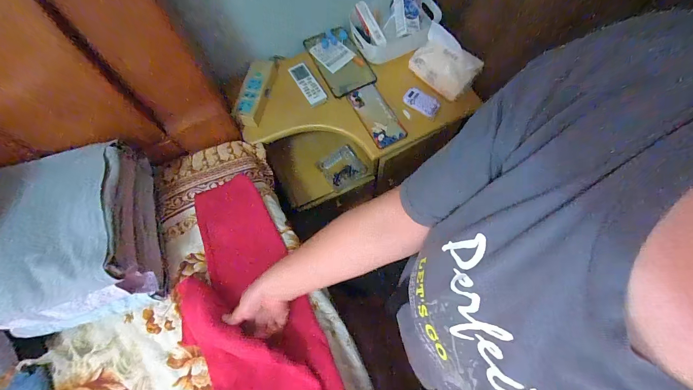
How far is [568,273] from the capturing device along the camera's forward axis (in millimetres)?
196

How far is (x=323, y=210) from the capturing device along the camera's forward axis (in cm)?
83.3

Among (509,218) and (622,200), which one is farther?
(509,218)

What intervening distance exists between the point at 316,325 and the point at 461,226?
37.6cm

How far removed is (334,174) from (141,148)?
0.438m

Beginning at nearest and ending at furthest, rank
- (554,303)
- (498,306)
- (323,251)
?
1. (554,303)
2. (498,306)
3. (323,251)

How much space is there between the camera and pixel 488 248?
23.5 centimetres

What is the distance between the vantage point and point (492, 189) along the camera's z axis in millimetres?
237

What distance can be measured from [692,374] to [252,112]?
0.736m

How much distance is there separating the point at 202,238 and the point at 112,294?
15.8 cm

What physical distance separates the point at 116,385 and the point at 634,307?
69.5 centimetres

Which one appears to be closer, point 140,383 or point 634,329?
point 634,329

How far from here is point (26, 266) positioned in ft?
1.343

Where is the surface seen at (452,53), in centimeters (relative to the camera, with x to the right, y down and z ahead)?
(23.5, -31.5, 67.1)

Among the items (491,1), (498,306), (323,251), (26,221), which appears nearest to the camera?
(498,306)

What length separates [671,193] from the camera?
0.527ft

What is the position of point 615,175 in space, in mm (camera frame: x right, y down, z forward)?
(156, -11, 176)

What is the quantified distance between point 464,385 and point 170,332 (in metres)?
0.493

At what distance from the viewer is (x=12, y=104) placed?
17.93 inches

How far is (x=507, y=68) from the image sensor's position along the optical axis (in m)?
0.669

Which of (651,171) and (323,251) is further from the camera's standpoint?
(323,251)

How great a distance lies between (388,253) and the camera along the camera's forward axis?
1.236 ft

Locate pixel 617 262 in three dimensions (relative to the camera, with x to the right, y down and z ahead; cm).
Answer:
(15.9, 4.0, 17.8)
